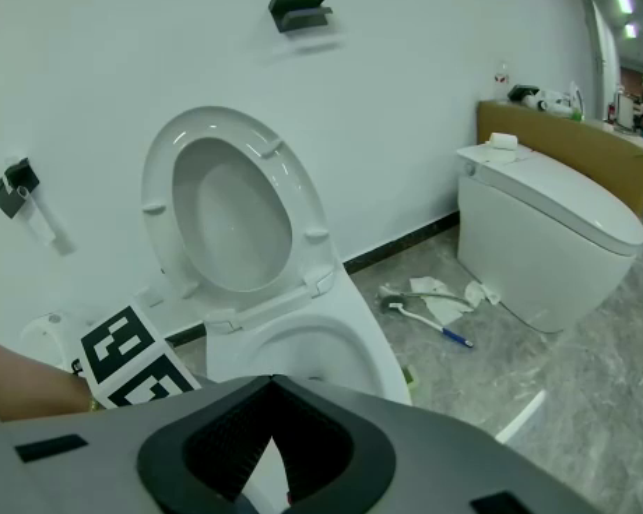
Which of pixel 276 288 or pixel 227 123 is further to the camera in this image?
pixel 276 288

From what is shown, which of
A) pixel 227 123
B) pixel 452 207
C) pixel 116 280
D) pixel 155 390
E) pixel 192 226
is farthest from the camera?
pixel 452 207

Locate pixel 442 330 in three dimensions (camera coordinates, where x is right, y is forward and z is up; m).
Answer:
(0.461, 0.746, -0.261)

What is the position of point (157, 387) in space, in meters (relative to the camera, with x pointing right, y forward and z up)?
(-0.114, 0.105, -0.095)

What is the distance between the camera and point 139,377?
0.308 feet

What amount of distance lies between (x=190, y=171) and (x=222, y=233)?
14.8 centimetres

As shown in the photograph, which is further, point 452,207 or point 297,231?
point 452,207

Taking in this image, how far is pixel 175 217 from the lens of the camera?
33.7 cm

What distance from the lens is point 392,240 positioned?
1083mm

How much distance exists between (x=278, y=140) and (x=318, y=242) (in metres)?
0.216

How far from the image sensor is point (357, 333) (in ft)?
1.314

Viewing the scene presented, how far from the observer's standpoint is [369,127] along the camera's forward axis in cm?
75.5

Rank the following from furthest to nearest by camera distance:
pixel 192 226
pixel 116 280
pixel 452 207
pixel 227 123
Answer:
pixel 452 207
pixel 116 280
pixel 192 226
pixel 227 123

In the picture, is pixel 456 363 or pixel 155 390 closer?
pixel 155 390

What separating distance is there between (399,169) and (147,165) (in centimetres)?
90.6

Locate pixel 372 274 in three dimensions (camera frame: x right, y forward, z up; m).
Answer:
(0.251, 1.052, -0.083)

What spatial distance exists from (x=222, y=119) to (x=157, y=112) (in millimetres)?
379

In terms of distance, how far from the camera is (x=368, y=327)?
40.4 cm

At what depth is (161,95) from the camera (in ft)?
1.419

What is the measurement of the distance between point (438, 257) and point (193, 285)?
1087 mm

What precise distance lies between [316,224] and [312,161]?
0.413m

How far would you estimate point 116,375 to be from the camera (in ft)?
0.271

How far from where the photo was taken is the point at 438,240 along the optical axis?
1143mm
